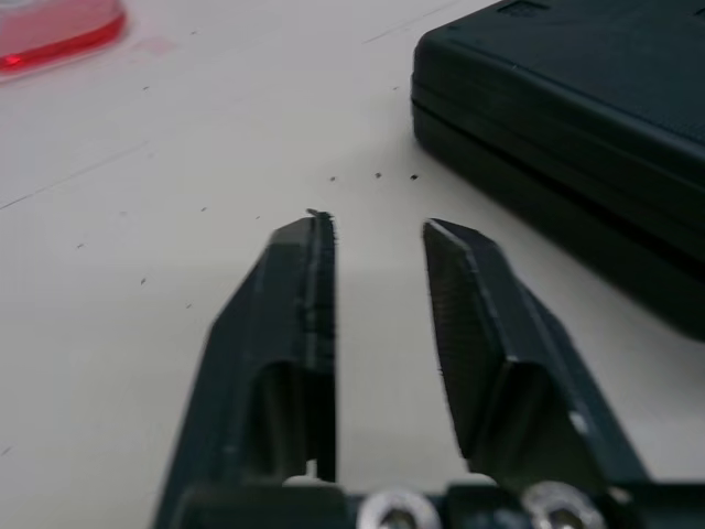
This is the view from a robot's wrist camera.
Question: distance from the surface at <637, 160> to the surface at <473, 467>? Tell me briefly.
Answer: My estimate is 3.9 inches.

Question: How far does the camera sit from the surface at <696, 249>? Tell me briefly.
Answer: 4.5 inches.

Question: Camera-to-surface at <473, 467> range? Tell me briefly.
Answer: 2.8 inches.

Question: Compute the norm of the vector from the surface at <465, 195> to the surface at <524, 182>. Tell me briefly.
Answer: That's roughly 1.0 inches.

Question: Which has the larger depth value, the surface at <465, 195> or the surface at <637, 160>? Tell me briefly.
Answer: The surface at <465, 195>, by depth.

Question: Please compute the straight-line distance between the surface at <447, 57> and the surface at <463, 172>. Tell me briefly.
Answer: 1.8 inches or so.

